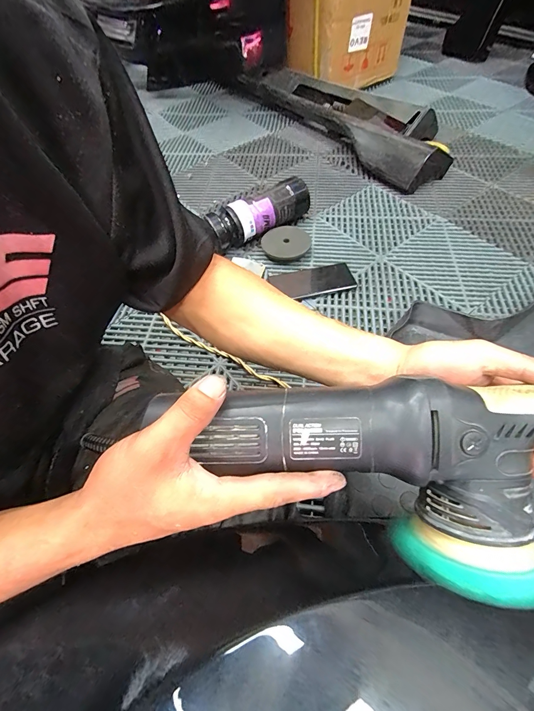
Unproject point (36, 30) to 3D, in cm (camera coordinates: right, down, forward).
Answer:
(-11.4, -16.1, 16.4)

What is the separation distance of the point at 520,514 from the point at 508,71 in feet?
5.885

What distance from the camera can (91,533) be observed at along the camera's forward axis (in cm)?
19.2

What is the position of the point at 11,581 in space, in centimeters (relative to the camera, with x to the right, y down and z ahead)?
(-14.4, 12.8, 18.6)

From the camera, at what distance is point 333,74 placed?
1.071m

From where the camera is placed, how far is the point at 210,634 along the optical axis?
198mm

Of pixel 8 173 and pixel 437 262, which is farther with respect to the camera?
pixel 437 262

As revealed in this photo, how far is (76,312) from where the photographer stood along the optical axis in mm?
257

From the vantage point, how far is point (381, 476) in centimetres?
42.3

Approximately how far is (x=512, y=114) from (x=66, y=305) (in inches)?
51.32

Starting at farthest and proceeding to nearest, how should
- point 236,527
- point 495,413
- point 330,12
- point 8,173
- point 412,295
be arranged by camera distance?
1. point 330,12
2. point 412,295
3. point 236,527
4. point 495,413
5. point 8,173

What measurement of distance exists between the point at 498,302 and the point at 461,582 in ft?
1.767

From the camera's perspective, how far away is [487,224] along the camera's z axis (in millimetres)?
716

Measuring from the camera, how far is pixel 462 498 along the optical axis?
22.0 centimetres

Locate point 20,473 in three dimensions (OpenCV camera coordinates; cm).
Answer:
(-23.0, 11.0, 30.8)

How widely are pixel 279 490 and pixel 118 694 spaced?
14.2 cm

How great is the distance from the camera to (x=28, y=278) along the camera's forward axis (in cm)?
22.2

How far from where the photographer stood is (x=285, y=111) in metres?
1.025

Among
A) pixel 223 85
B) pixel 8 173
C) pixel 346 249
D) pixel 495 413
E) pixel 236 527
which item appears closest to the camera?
pixel 8 173

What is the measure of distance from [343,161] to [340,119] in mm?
119

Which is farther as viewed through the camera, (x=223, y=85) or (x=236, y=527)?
(x=223, y=85)

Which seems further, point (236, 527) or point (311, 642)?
point (236, 527)

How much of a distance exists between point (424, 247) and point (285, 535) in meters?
0.639
